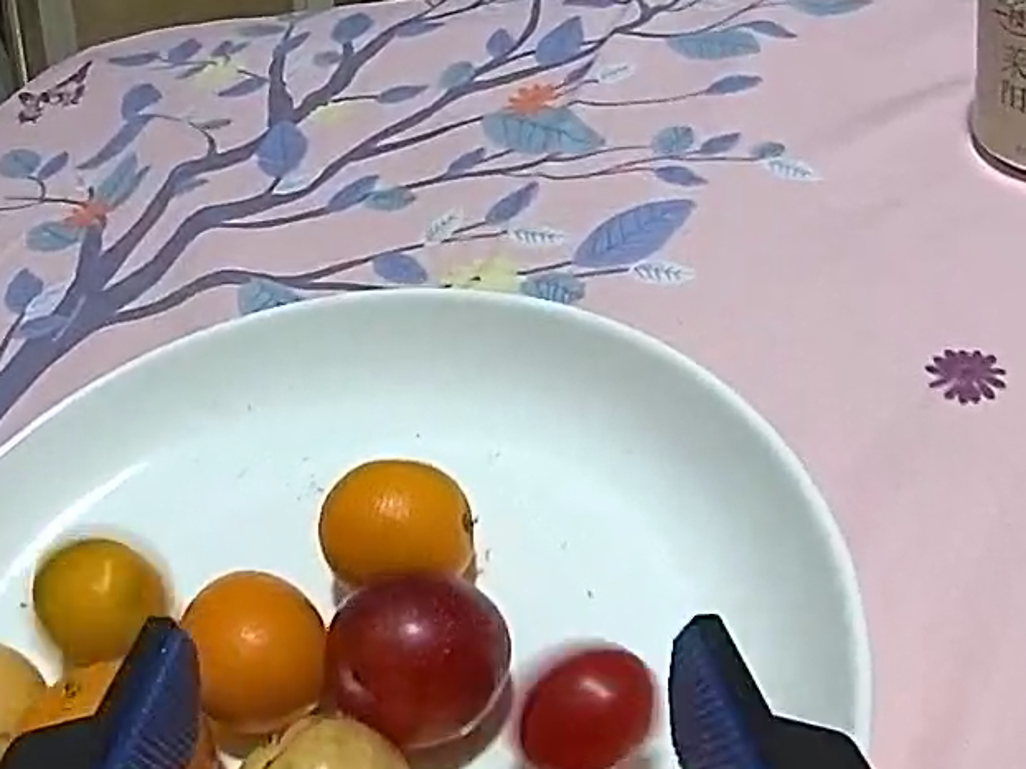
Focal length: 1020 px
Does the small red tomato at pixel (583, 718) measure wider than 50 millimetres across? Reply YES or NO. NO
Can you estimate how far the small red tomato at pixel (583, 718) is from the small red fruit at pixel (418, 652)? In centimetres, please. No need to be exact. 4 centimetres
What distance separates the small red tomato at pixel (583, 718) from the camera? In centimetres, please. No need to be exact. 19 centimetres
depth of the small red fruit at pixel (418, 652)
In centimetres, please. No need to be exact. 20 centimetres
